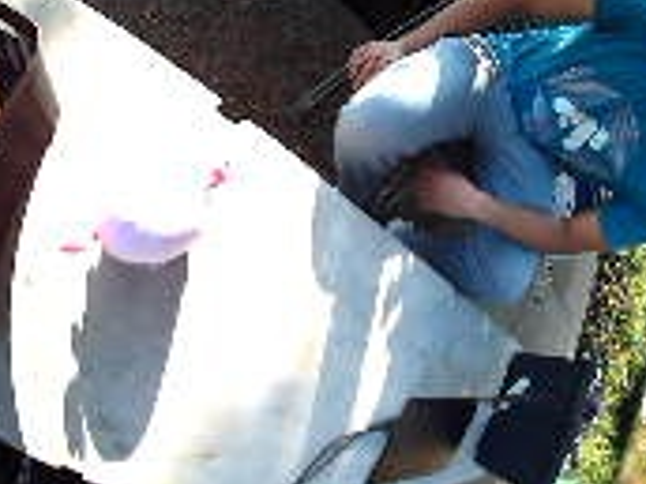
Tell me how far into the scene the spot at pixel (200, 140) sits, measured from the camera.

Roughly 35.2 centimeters

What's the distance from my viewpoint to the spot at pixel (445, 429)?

Roughly 61.0 centimeters

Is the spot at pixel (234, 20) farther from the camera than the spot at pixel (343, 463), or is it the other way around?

The spot at pixel (234, 20)

